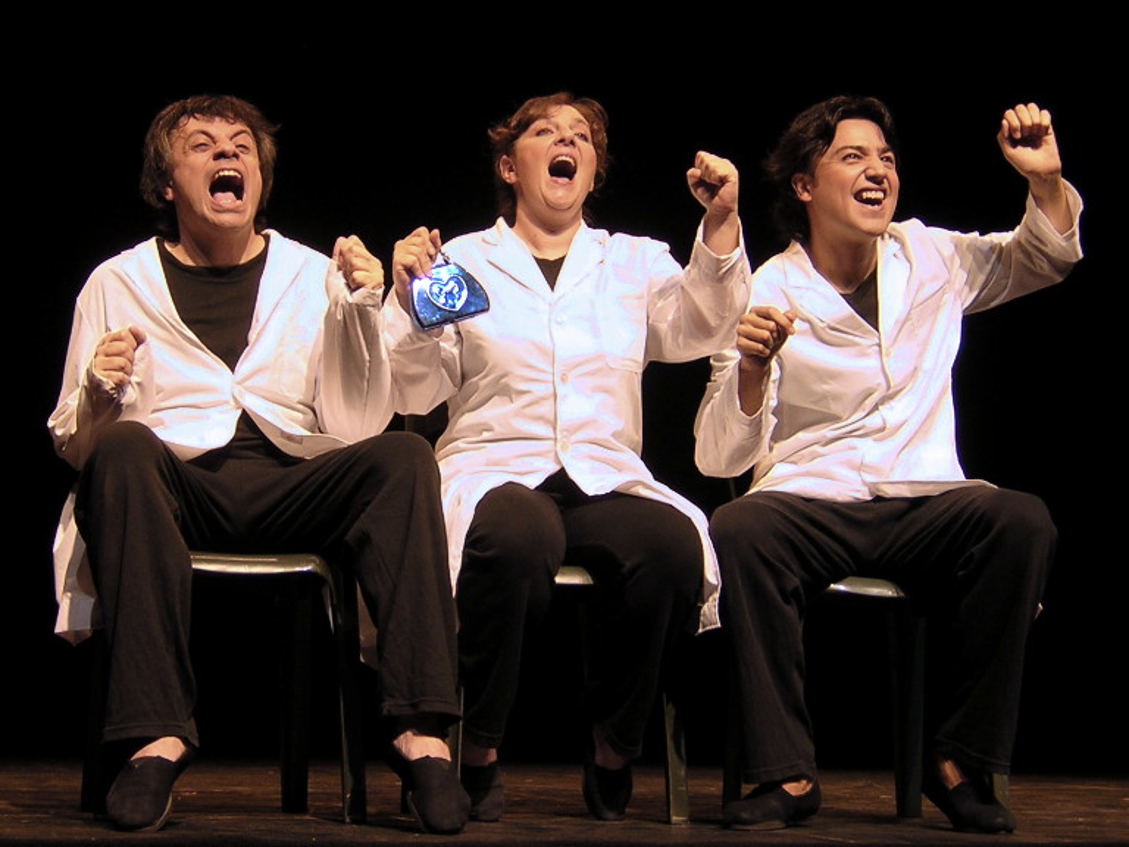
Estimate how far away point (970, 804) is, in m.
3.245
